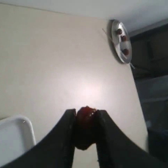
What is the depth value of the round metal plate at 121,41?
It's roughly 804 mm from the lens.

Looking at this photo, what's the depth of the surface at 133,155?
Its depth is about 68 mm.

I'm trying to tell which is farther from the camera, the surface at 36,140 or the surface at 100,138.
That's the surface at 36,140.

